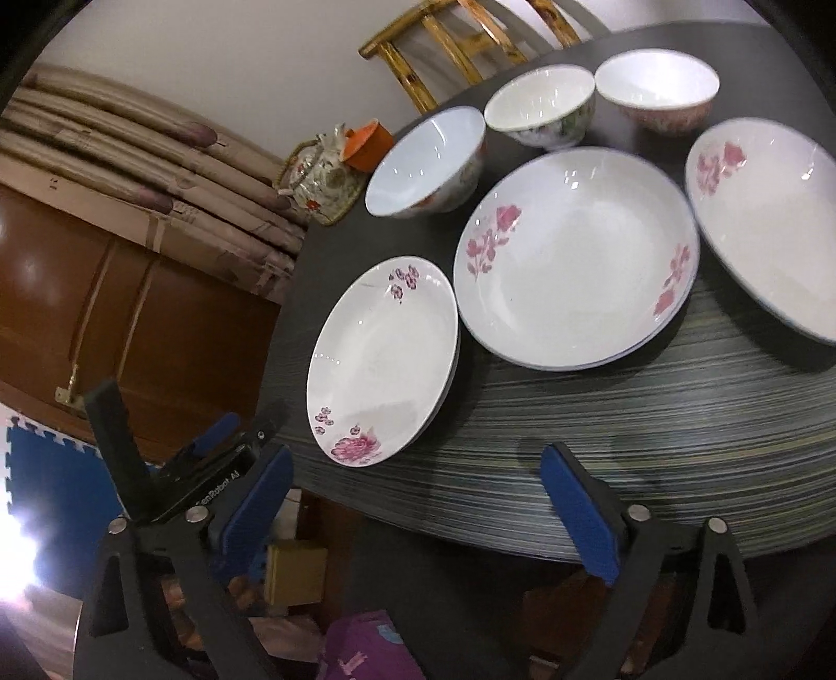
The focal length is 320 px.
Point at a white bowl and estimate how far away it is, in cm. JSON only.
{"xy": [431, 171], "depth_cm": 31.5}
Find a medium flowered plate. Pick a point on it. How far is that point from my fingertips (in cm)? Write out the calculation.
Where the fingertips would meet: at (416, 443), depth ≈ 12.9 cm
Medium flowered plate: at (381, 369), depth ≈ 29.7 cm
Ahead = object depth - fingertip depth = 29.7 - 12.9 = 16.8 cm
Right of the fingertips ≈ -3.1 cm
Down from the fingertips ≈ -2.3 cm
Distance = sqrt(ahead^2 + right^2 + down^2) = sqrt(16.8^2 + (-3.1)^2 + (-2.3)^2) = 17.2 cm
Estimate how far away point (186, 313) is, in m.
0.807
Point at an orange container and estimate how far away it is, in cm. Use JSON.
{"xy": [367, 145], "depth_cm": 38.1}
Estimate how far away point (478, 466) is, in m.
0.205
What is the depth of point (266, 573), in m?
0.869
